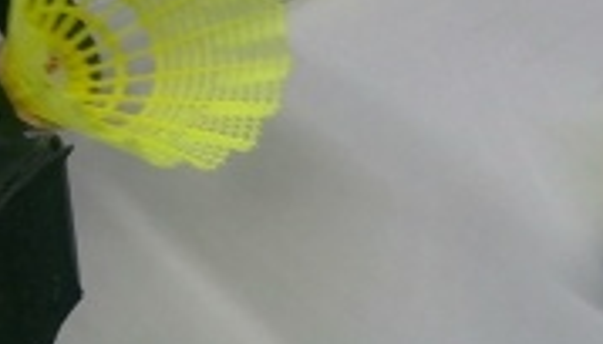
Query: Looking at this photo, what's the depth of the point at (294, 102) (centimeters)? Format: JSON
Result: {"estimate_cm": 27.3}
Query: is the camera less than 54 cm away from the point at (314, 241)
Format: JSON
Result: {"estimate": true}
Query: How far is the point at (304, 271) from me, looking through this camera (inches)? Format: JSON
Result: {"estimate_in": 8.4}
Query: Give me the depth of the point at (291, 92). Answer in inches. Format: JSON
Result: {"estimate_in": 10.9}
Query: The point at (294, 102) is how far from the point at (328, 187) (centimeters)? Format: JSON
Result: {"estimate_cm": 4.9}
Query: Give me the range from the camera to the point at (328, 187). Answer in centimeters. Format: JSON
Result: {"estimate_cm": 23.7}
